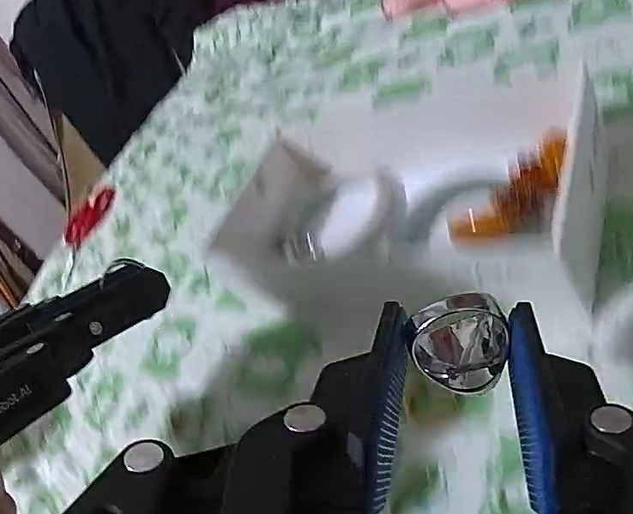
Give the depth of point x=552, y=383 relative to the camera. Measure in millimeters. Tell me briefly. 83 mm or so.
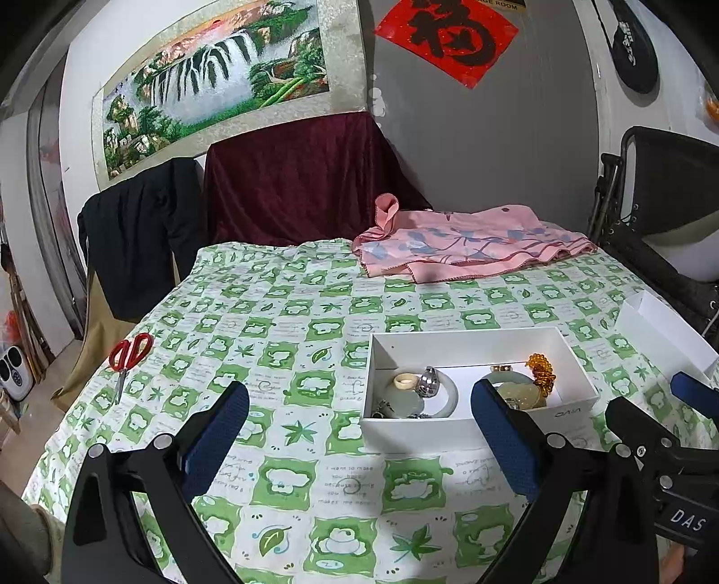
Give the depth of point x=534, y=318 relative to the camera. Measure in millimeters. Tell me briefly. 304 mm or so.
